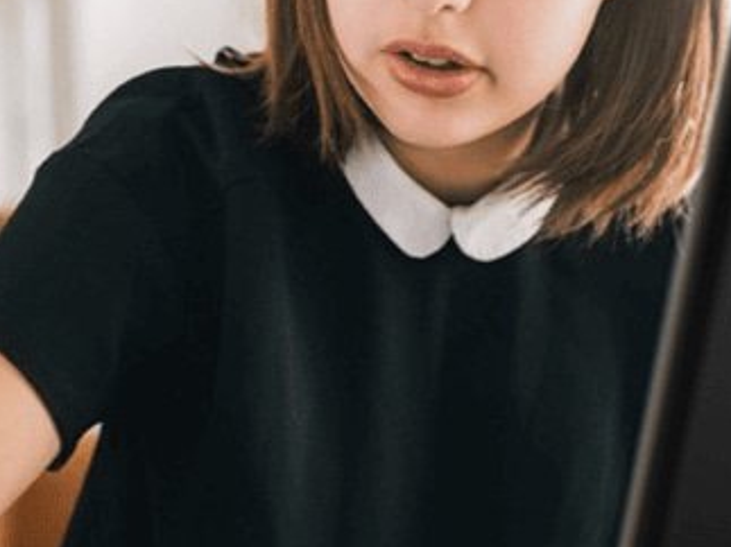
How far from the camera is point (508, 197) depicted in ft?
3.08

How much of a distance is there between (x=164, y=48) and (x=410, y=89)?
2.51 meters

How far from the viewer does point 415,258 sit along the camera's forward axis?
925 mm

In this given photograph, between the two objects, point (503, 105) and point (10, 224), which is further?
point (503, 105)

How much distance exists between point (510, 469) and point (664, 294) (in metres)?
0.16

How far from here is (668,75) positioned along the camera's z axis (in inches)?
40.9

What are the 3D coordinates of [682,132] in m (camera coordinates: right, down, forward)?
(0.23, -0.10, 1.05)

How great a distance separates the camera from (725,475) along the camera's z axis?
312 millimetres

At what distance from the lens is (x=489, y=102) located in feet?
3.12

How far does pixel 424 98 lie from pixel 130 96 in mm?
183

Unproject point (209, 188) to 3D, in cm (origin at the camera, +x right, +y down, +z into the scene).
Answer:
(-9, -5, 88)

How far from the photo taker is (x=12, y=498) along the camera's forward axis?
2.47 ft

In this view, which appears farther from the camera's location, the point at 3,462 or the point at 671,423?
the point at 3,462

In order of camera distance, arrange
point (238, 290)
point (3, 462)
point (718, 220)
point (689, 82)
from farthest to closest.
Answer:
point (689, 82), point (238, 290), point (3, 462), point (718, 220)

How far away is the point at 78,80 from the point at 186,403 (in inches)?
95.3

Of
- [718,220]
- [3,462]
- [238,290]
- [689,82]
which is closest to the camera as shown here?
[718,220]

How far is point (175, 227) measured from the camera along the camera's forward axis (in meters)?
0.87

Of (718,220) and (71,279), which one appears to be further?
(71,279)

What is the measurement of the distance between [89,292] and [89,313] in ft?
0.04

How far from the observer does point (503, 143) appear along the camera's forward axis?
1.00m

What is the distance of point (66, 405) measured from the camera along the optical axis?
0.74m

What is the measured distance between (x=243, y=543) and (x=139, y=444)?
0.09m

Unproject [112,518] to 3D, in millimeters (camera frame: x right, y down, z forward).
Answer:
(-154, 149, 902)
